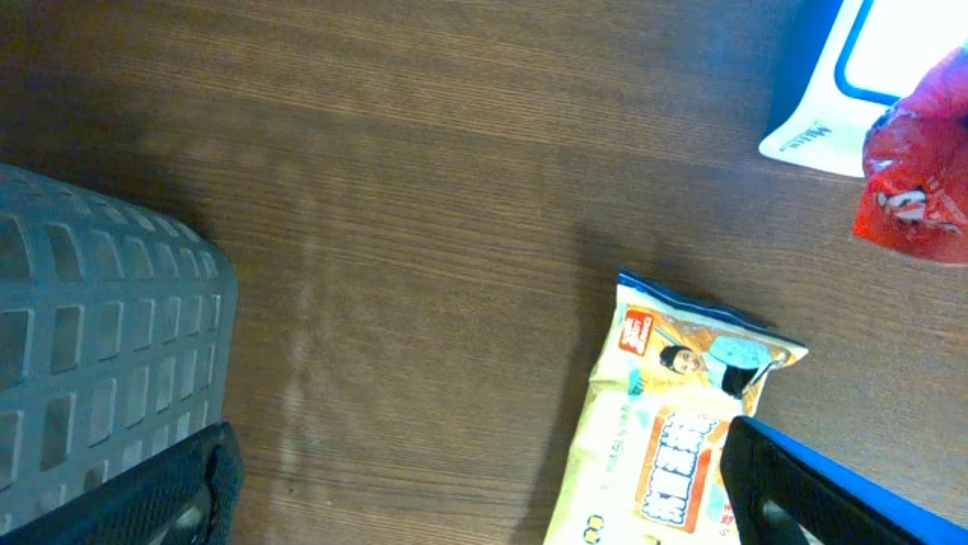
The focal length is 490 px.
For alignment with the packet located at (687, 361), the direction of travel is right.
Lining my fingers up with the grey basket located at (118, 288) takes a sideways move of 6 inches left.
From the viewpoint of this photo, the grey basket is 8 inches away.
